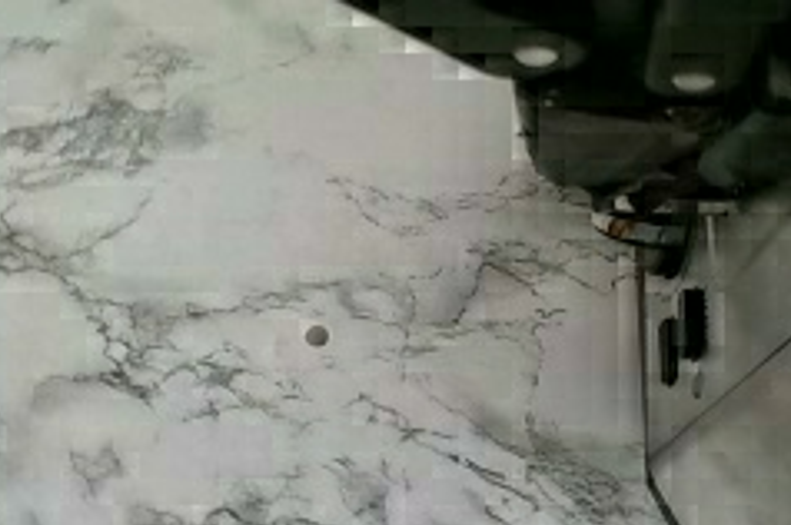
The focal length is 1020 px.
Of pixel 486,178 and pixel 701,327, pixel 701,327 is higher.
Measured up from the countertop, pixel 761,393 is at 88 millimeters.
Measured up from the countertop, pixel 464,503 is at 0 millimeters.
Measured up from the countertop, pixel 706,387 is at 65 millimeters.
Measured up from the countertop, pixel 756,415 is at 83 millimeters.
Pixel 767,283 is 96 millimeters above the countertop.
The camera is 257 millimeters above the countertop.
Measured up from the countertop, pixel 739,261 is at 86 millimeters.
